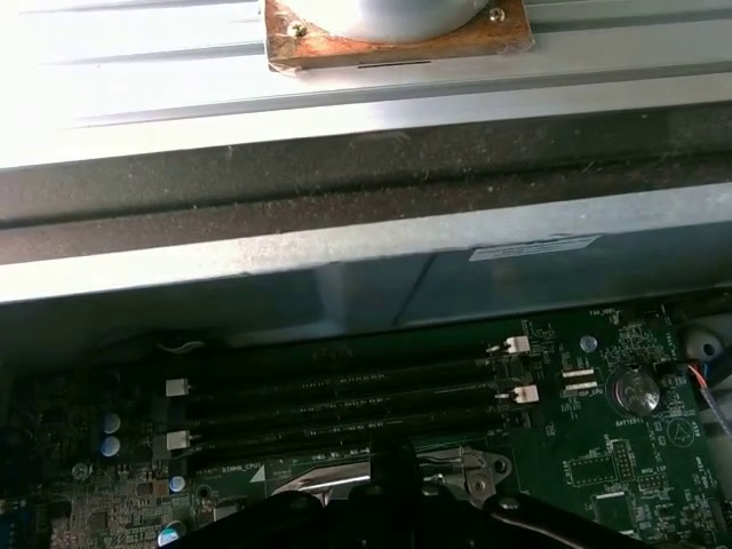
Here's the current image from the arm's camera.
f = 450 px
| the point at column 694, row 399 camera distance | 20 cm |
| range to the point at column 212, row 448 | 19 cm |
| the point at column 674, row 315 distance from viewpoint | 21 cm |
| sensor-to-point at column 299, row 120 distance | 26 cm |
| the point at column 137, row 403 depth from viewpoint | 19 cm |
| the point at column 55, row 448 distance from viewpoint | 19 cm |
